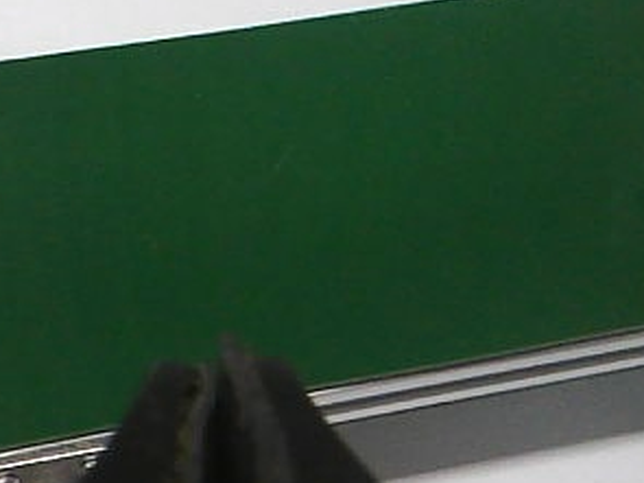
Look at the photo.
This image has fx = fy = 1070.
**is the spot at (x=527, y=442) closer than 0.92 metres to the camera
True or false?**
true

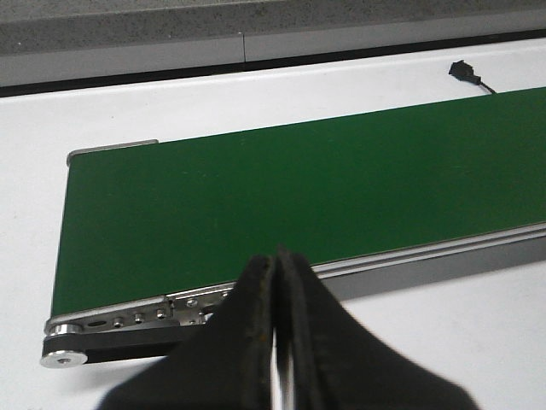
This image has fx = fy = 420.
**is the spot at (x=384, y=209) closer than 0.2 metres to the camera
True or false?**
false

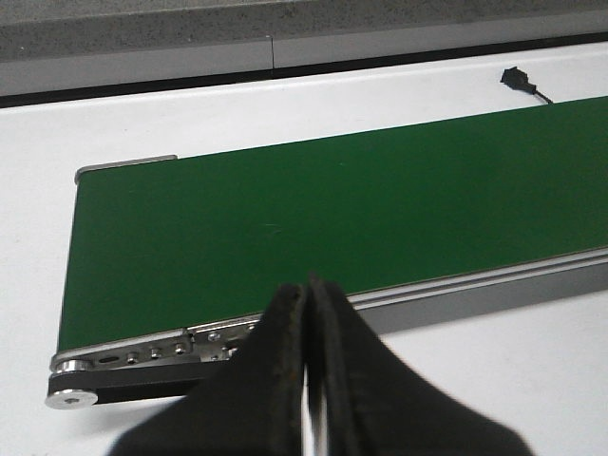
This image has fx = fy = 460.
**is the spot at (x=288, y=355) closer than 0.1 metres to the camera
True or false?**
true

